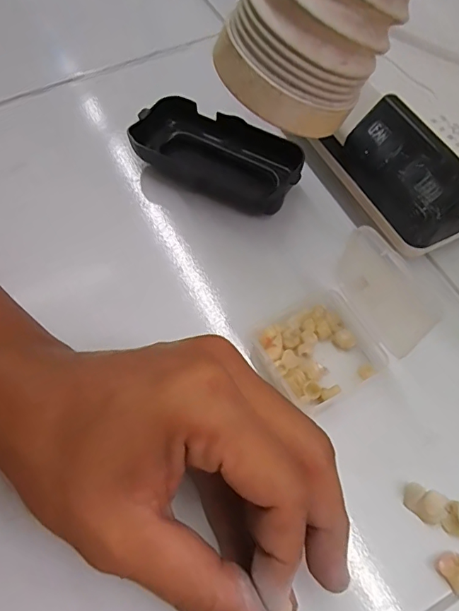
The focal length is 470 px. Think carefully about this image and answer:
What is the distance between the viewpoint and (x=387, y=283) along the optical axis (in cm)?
22.3

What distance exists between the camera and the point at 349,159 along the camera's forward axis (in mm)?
268

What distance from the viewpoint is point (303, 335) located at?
0.250 m

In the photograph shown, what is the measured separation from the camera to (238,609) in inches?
6.49

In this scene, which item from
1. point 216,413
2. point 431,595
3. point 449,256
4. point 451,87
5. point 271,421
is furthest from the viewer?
point 449,256

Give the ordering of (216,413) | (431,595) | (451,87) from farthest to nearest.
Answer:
(451,87) → (431,595) → (216,413)

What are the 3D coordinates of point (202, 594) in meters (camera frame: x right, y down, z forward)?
(-0.009, 0.100, 0.163)

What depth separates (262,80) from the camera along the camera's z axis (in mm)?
174

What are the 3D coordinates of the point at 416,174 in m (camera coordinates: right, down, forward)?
(0.096, -0.067, 0.238)

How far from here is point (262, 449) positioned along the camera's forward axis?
0.522 ft

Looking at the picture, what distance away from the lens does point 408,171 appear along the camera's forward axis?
24.0cm

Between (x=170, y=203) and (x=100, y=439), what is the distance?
0.201 meters

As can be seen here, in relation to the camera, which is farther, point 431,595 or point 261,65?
point 431,595

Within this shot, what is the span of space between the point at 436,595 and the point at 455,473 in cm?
5.4

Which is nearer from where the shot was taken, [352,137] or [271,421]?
[271,421]

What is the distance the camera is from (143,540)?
0.162 metres

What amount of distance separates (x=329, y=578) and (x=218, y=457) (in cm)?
7.1

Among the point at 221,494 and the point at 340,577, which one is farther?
the point at 221,494

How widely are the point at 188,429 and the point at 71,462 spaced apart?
0.042 meters

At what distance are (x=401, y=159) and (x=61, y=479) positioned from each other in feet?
0.714

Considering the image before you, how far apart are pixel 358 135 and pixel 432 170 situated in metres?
0.050

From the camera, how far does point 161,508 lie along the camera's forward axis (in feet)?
0.551

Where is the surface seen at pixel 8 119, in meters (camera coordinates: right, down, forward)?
(-0.174, -0.147, 0.371)
